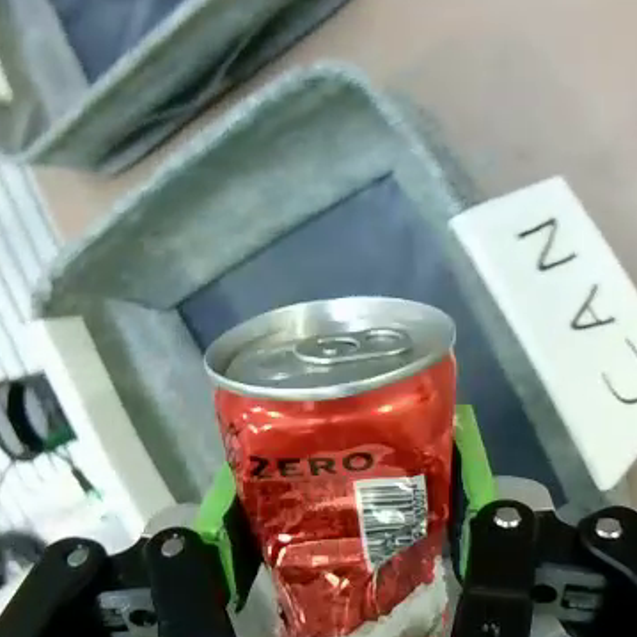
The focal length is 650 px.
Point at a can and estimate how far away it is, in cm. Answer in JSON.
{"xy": [334, 396], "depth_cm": 10.9}
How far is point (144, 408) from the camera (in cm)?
36.5
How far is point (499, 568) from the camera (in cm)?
9.3
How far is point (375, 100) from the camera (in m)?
0.254
